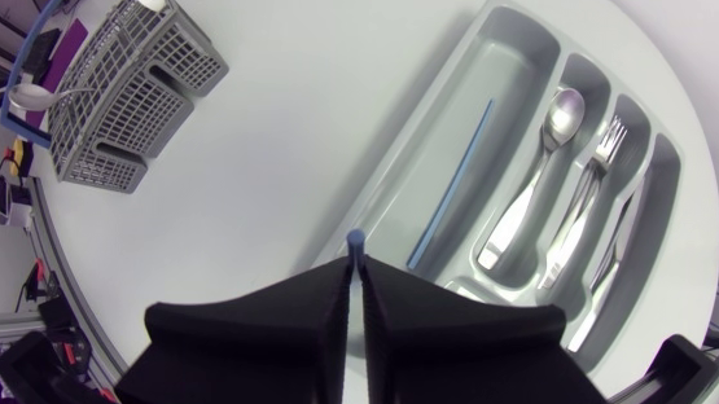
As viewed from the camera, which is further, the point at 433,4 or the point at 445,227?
the point at 433,4

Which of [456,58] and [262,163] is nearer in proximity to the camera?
[456,58]

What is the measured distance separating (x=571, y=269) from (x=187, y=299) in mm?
396

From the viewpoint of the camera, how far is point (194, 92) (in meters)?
0.280

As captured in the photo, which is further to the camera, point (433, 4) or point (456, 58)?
point (433, 4)

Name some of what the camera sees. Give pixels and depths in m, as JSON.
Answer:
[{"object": "fork", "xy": [592, 180], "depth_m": 0.230}, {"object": "spoon", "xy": [561, 108], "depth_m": 0.221}]

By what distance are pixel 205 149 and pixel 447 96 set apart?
0.842 feet

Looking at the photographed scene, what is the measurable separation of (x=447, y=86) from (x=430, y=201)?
10.1 cm

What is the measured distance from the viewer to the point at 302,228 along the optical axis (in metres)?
0.267

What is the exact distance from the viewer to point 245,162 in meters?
0.281

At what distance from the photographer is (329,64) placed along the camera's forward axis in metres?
0.282

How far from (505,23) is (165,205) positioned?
0.416 m

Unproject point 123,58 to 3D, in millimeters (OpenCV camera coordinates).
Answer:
(-218, -128, 181)

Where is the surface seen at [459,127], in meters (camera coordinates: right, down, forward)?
(0.093, -0.069, 0.257)

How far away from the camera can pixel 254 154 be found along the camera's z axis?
0.281m

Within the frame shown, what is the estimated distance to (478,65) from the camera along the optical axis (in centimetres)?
25.9

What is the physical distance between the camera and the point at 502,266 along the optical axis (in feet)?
0.761

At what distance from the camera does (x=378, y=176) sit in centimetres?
21.4
